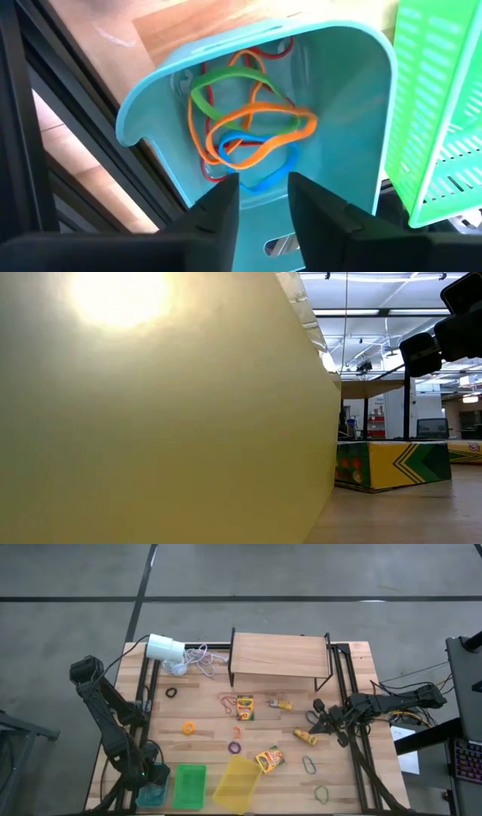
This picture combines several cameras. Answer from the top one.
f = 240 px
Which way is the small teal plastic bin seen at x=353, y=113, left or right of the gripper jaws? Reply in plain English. Horizontally, the small teal plastic bin seen at x=353, y=113 is offset from the gripper to the right.
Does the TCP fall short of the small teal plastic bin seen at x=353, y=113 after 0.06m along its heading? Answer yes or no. No.
